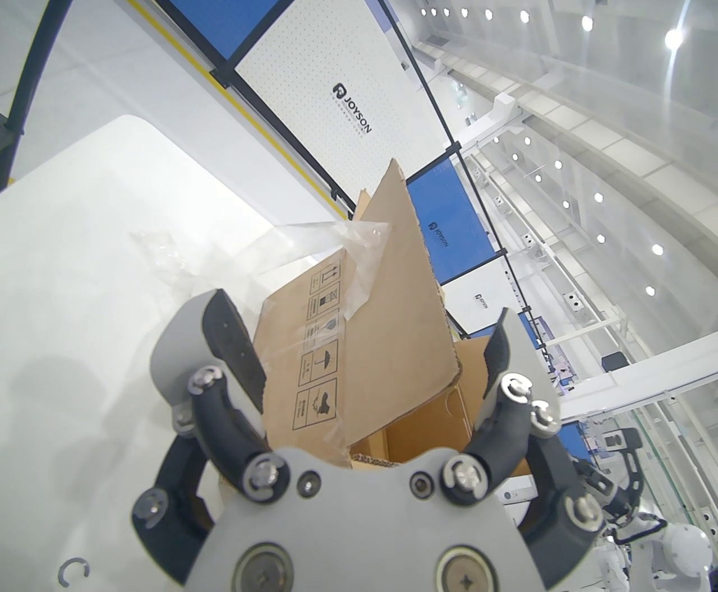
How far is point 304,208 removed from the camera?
197.4 centimetres

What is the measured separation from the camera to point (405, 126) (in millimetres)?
2091

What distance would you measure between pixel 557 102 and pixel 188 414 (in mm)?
6994

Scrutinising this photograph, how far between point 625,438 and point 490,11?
742.4cm

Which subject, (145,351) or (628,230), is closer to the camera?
(145,351)

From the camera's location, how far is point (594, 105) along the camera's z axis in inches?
163.28

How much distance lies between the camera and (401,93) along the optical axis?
1.91 metres

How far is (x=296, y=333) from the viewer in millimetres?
297

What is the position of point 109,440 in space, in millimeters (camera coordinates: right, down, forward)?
(-203, 115, 198)

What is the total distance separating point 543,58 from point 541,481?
6.86 metres

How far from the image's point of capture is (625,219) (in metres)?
4.48

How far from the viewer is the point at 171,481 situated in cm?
7.2

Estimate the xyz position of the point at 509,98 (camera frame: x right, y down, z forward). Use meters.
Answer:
(2.786, -3.842, 4.959)

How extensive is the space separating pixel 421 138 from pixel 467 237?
116.7 cm

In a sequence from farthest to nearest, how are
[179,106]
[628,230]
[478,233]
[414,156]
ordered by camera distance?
[628,230] → [478,233] → [414,156] → [179,106]

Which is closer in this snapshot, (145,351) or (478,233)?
(145,351)

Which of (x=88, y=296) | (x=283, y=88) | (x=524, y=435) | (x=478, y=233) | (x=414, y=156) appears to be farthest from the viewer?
(x=478, y=233)

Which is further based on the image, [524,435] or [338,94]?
[338,94]

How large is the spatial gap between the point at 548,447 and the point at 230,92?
248.0 cm

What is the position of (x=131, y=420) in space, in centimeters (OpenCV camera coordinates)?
(-19.9, 10.5, 21.6)

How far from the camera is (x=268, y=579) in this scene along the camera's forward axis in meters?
0.04

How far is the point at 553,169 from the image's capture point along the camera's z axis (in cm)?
547.2

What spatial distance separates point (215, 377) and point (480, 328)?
4.43 meters
